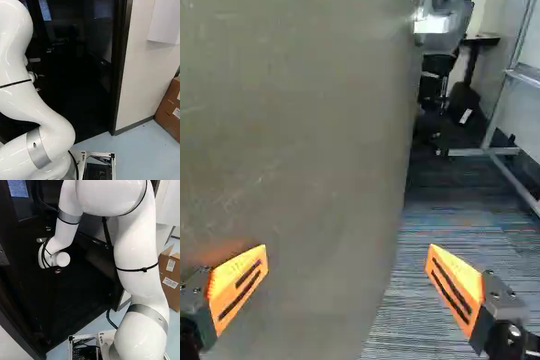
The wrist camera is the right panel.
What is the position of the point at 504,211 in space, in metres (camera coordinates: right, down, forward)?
(0.893, 0.199, 1.420)

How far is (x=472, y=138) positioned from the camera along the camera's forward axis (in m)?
2.255

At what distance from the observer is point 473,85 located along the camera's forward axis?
2.760 meters

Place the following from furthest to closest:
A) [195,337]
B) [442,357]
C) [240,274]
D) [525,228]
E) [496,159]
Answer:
1. [496,159]
2. [525,228]
3. [442,357]
4. [240,274]
5. [195,337]

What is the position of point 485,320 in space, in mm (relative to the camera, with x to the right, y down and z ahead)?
(65, 73, 112)

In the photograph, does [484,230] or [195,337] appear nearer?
[195,337]

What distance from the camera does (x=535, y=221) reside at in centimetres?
134.7

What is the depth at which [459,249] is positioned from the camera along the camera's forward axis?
3.878ft

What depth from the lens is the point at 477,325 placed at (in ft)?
0.380

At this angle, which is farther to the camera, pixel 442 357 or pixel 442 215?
pixel 442 215

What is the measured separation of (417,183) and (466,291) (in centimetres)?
158.4

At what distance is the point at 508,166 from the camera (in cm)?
182.4

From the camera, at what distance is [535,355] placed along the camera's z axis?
0.327ft

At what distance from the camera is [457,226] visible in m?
1.318

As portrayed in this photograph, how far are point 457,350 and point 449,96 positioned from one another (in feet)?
8.948

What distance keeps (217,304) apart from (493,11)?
313.8cm

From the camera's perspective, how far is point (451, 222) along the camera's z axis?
1.348 meters

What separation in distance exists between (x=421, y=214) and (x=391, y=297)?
0.599 meters

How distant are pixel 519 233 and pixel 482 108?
1.708 m

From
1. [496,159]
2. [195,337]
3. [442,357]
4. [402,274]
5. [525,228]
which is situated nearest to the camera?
[195,337]

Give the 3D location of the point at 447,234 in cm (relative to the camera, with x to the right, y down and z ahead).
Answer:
(49.4, 31.3, 127.2)

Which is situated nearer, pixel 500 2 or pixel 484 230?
pixel 484 230

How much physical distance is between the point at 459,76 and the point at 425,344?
2919mm
